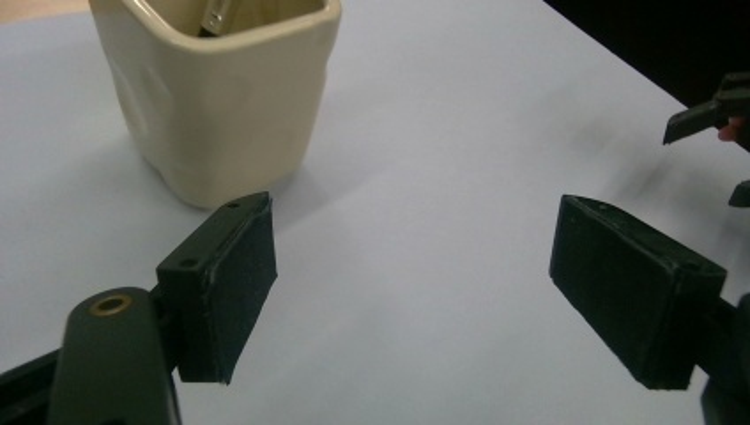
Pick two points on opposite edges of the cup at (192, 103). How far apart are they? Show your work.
Real size ≈ 9.9 cm
Edges: (121, 103), (319, 103)
Size in pixels = 319 − 121 = 198 px
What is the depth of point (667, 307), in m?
0.067
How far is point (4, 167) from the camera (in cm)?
19.6
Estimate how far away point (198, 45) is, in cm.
12.8
